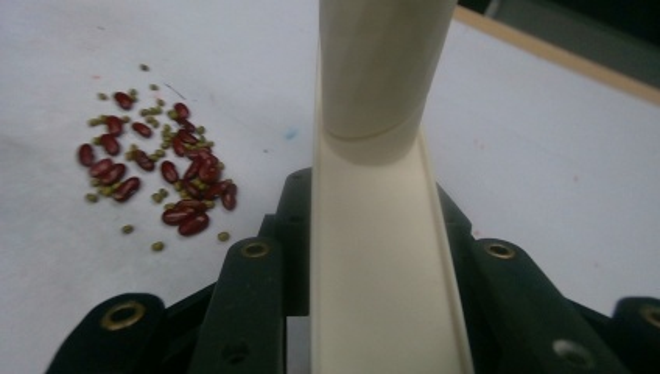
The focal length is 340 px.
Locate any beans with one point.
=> (168, 172)
